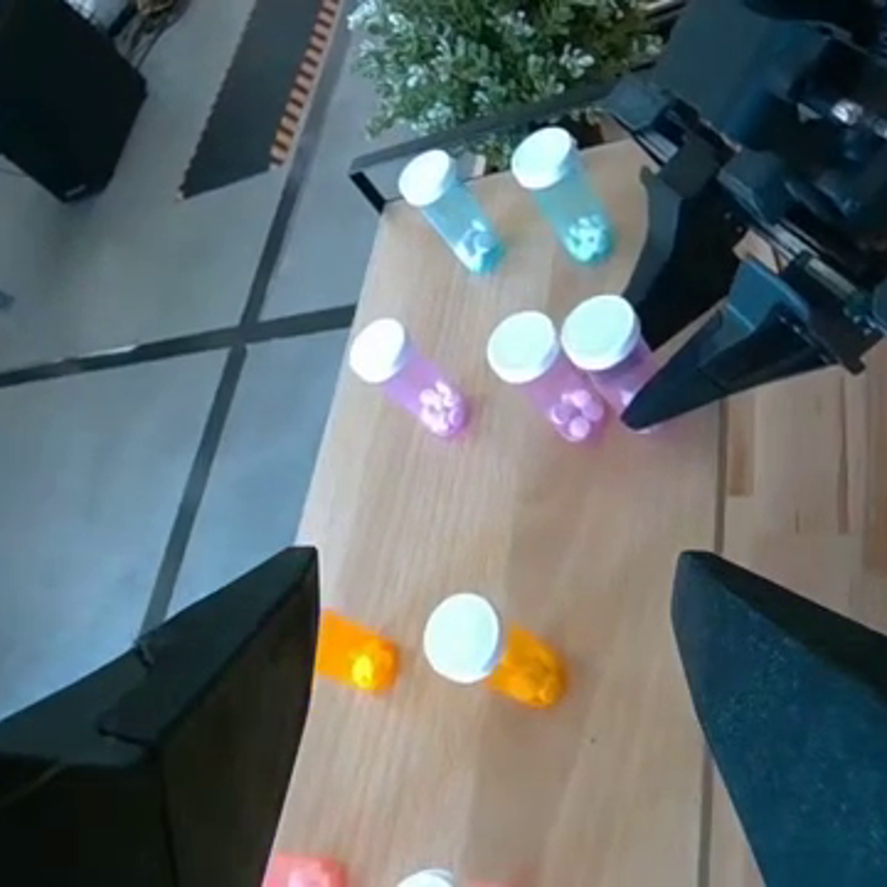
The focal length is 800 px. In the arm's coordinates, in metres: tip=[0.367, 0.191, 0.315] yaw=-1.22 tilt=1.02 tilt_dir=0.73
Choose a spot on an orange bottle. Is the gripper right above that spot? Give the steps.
Orange bottle: pixel (479, 654)
Going straight down, the gripper lands at: (783, 786)
Gap right in the picture: about -0.068 m
Gap up in the picture: about 0.035 m
Picture right, in the arm's axes = (cos(yaw), sin(yaw)) = (cos(-1.22), sin(-1.22)) = (0.344, -0.939)
Picture up, in the arm's axes = (-sin(yaw), cos(yaw)) = (0.939, 0.344)
Move = gap right * picture right + gap up * picture up = -0.068 * (0.344, -0.939) + 0.035 * (0.939, 0.344) = (0.009, 0.076) m
New position = tip + move = (0.367, 0.191) + (0.009, 0.076) = (0.376, 0.267) m
Length of the move = sqrt(0.009^2 + 0.076^2) = 0.077 m
Lined up (within 0.02 m)? 0.077 >= 0.02, so no
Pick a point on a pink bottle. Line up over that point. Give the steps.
Pink bottle: pixel (388, 360)
Going straight down, the gripper lands at: (783, 786)
Gap right in the picture: about -0.105 m
Gap up in the picture: about 0.161 m
Picture right, in the arm's axes = (cos(yaw), sin(yaw)) = (cos(-1.22), sin(-1.22)) = (0.344, -0.939)
Picture up, in the arm's axes = (-sin(yaw), cos(yaw)) = (0.939, 0.344)
Move = gap right * picture right + gap up * picture up = -0.105 * (0.344, -0.939) + 0.161 * (0.939, 0.344) = (0.115, 0.154) m
New position = tip + move = (0.367, 0.191) + (0.115, 0.154) = (0.482, 0.345) m
Length of the move = sqrt(0.115^2 + 0.154^2) = 0.192 m
Lined up to begin with (within 0.02 m)? 0.192 >= 0.02, so no
